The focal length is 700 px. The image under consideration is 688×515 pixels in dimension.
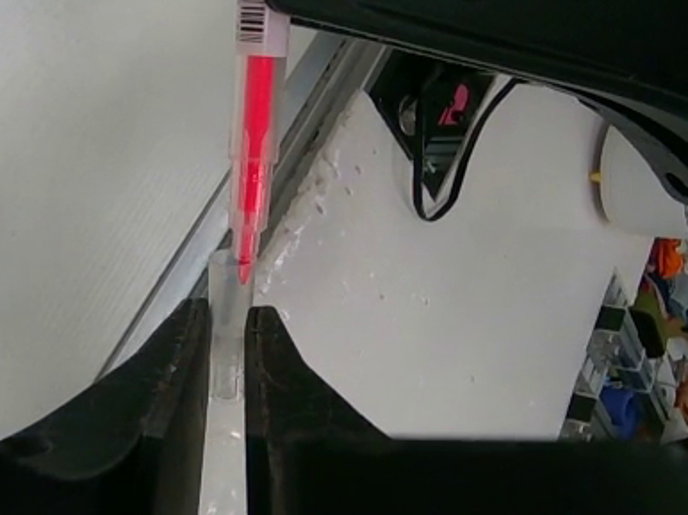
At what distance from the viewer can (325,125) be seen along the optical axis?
0.448 m

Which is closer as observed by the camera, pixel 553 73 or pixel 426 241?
pixel 553 73

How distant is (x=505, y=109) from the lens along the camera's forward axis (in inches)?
24.88

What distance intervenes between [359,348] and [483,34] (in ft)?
1.279

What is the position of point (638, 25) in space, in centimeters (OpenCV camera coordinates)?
(4.9, -3.9, 12.3)

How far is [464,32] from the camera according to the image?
0.121 meters

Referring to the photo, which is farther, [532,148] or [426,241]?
[532,148]

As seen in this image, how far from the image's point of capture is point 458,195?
22.46 inches

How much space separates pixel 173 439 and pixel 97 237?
0.820ft

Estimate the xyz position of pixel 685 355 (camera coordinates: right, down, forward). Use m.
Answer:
(1.746, 0.503, 3.849)

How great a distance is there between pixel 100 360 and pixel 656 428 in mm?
903

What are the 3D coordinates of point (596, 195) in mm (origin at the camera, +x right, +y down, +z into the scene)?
(282, -71, 827)

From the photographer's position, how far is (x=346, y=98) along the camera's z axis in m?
0.459

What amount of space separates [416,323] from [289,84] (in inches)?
8.81

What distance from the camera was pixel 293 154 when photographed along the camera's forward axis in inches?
17.01

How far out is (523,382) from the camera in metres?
0.721

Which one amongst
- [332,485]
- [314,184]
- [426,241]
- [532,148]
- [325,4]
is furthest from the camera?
[532,148]

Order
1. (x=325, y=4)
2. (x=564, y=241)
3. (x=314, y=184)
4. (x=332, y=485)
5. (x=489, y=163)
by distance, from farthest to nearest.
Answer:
(x=564, y=241) → (x=489, y=163) → (x=314, y=184) → (x=325, y=4) → (x=332, y=485)

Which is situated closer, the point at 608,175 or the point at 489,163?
the point at 489,163

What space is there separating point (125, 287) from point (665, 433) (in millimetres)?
928

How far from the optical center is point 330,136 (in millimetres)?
448

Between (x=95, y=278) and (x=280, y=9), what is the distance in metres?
0.238

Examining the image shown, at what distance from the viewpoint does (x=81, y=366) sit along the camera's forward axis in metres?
0.322
